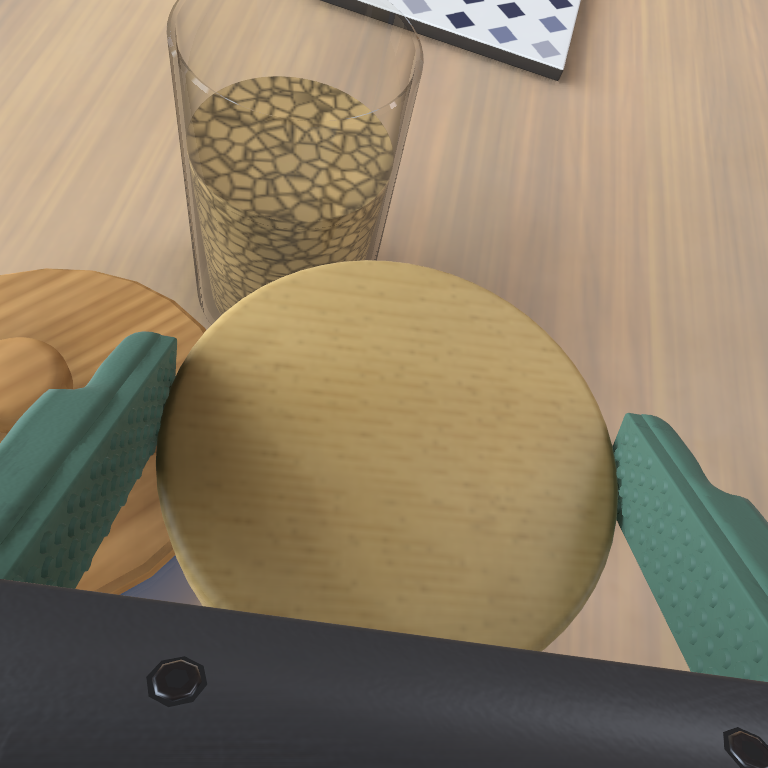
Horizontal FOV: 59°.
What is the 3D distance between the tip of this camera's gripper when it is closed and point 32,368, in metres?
0.099

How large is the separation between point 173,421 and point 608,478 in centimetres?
9.3

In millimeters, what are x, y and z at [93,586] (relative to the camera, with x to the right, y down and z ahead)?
(-76, 53, 178)

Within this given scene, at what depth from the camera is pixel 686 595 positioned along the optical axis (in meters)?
0.117

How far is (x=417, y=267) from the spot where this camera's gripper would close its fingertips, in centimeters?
3.9

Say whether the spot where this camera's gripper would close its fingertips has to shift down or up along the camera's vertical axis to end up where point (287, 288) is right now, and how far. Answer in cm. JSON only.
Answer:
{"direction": "up", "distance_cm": 2.9}

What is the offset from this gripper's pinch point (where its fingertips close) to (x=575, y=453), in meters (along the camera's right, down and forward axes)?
(0.039, 0.009, -0.003)

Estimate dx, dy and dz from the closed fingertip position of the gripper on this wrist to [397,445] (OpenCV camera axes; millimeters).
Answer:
(-1, 6, -9)

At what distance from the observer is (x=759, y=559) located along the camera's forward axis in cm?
10.9

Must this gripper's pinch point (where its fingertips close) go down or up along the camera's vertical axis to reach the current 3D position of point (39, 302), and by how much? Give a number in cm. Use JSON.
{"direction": "up", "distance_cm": 3.3}

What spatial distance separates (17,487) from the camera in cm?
9.1

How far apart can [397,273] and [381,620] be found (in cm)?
8.2

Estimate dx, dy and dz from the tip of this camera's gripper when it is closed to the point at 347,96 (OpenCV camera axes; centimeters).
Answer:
(-2.1, -14.9, 18.1)

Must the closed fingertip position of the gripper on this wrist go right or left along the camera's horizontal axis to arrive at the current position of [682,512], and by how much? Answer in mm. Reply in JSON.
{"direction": "right", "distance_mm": 50}

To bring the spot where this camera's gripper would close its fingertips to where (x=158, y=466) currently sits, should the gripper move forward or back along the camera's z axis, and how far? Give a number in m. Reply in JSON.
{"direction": "back", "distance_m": 0.019}

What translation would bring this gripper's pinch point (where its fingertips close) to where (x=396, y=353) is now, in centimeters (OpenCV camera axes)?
(-0.1, -1.4, 0.2)

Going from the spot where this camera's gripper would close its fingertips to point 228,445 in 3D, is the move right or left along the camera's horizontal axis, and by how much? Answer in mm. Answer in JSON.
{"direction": "left", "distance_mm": 35}

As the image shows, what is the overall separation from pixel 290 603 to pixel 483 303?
84mm

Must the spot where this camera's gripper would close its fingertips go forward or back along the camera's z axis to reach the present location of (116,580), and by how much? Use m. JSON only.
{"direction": "forward", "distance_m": 0.027}

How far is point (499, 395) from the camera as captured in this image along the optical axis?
0.154 metres
